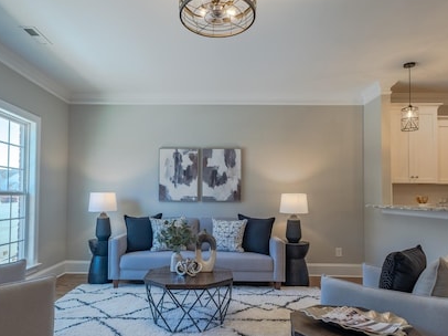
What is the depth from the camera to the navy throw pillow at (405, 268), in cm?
181.9
